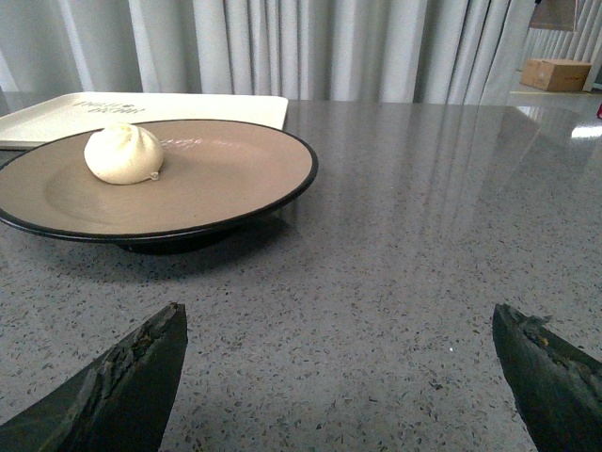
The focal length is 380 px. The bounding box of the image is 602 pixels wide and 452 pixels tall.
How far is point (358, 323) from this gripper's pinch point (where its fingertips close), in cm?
10.9

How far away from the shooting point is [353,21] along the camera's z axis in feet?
2.066

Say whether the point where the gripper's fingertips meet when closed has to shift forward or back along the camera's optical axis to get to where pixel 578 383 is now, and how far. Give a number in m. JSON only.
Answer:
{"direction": "back", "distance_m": 0.028}

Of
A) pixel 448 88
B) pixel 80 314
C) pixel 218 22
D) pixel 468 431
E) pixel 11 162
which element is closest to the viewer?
pixel 468 431

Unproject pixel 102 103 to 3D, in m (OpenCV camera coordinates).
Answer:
(-0.348, -0.224, 0.651)

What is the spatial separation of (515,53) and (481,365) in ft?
2.221

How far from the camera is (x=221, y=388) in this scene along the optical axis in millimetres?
167

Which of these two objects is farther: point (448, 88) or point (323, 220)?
point (448, 88)

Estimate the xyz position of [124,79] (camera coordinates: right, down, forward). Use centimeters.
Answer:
(-34.0, -29.1, 71.4)

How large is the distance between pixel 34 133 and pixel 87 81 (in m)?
0.254

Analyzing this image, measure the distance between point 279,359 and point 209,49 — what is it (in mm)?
628

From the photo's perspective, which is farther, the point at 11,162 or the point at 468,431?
the point at 11,162

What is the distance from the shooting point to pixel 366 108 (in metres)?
0.650

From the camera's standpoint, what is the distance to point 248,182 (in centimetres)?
30.1

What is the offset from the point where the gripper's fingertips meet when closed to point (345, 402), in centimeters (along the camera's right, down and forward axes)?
(1.1, 5.2, 6.2)

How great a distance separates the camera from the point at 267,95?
706 millimetres

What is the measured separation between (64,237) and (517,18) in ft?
2.433

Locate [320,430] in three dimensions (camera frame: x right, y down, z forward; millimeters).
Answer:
(8, 81, 151)

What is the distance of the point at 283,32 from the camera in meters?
0.642

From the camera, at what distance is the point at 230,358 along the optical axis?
181 millimetres

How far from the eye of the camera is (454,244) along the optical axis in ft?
0.903

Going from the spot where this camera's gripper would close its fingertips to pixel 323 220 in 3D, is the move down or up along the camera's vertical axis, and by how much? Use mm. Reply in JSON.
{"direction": "up", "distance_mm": 31}

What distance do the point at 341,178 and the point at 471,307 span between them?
19.9cm

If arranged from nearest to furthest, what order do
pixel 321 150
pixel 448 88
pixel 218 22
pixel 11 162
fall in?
1. pixel 11 162
2. pixel 321 150
3. pixel 218 22
4. pixel 448 88

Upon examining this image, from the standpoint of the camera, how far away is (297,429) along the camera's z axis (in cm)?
15.1

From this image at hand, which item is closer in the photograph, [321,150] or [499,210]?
[499,210]

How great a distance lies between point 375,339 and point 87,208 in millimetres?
212
